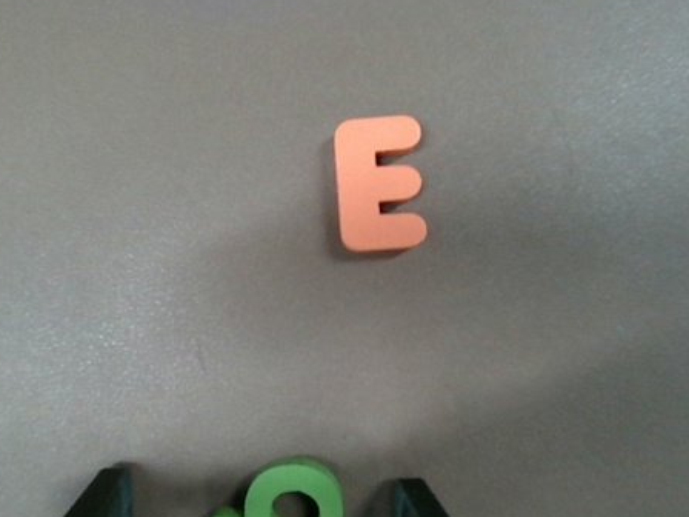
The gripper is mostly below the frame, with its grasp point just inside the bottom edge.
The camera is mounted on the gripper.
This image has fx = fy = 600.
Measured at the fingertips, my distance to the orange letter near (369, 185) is 9.3cm.
